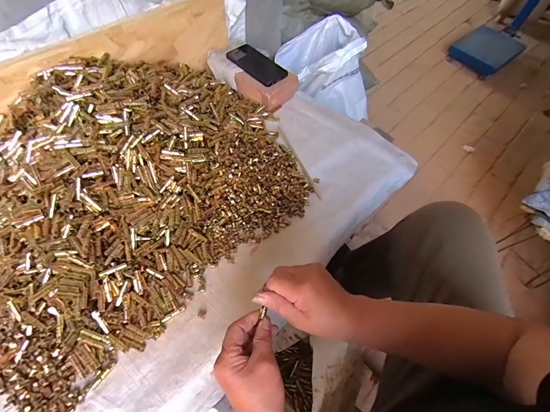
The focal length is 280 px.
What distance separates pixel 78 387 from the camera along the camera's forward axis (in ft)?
1.30

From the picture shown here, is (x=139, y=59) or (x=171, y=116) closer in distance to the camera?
(x=171, y=116)

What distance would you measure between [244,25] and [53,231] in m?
0.69

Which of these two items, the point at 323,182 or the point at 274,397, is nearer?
the point at 274,397

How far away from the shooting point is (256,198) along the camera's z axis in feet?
1.75

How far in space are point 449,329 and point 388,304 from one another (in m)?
0.07

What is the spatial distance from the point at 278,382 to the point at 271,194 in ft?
1.03

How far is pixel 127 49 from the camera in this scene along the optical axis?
23.11 inches

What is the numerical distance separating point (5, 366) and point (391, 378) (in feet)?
1.87

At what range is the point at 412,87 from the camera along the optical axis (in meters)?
1.51

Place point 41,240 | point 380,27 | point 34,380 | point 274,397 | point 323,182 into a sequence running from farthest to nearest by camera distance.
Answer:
point 380,27
point 323,182
point 41,240
point 34,380
point 274,397

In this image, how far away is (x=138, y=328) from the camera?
1.419 feet

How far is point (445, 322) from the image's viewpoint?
0.35 m

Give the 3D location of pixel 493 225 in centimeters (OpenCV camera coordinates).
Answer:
(98.0, 8.9, 127.2)

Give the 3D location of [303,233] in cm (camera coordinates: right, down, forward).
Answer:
(5.3, 5.2, 53.8)

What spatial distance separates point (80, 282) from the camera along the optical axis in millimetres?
425

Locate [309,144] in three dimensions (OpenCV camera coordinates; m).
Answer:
(0.077, -0.138, 0.636)

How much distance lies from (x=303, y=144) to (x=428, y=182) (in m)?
0.92

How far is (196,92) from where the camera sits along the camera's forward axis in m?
0.59

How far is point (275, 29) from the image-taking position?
2.829ft

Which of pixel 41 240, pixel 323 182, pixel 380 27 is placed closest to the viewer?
pixel 41 240

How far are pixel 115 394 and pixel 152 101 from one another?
1.541ft

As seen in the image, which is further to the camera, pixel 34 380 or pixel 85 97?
pixel 85 97
